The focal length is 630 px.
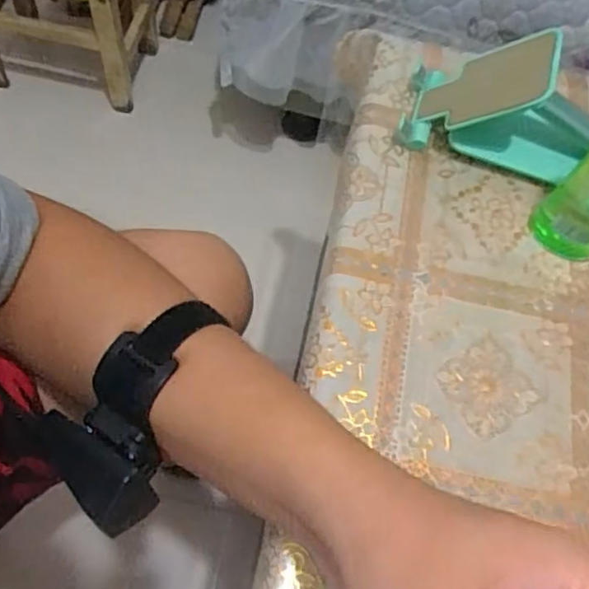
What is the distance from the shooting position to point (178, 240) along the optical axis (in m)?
0.439

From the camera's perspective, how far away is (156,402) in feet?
0.965

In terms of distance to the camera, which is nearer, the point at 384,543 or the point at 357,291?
the point at 384,543

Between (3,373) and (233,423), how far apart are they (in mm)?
201

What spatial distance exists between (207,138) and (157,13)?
9.65 inches

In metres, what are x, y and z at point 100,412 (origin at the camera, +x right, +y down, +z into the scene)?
(-0.096, 0.058, 0.311)

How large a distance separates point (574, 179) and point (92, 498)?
1.065ft

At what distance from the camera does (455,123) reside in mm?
419

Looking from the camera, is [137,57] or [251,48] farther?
[137,57]

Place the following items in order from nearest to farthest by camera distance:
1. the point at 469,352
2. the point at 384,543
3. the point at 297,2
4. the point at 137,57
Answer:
the point at 384,543 < the point at 469,352 < the point at 297,2 < the point at 137,57

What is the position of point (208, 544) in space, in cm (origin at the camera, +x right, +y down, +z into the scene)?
(-11.1, 31.8, 80.9)

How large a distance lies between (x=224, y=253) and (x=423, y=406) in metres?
0.172

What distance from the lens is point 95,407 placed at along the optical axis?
31.2 centimetres

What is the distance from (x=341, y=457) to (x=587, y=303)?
0.228m

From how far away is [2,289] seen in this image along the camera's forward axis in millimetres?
329

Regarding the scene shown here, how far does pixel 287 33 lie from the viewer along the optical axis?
0.834 meters

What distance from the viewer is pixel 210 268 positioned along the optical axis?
0.441 meters

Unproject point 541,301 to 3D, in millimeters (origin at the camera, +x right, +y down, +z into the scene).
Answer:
(152, 4, 404)

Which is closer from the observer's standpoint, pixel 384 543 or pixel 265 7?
pixel 384 543

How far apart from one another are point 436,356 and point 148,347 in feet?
0.560

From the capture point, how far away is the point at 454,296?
1.307 ft

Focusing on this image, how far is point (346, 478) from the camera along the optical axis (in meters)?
0.252

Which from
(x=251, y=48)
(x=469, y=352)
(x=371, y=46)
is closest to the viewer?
(x=469, y=352)
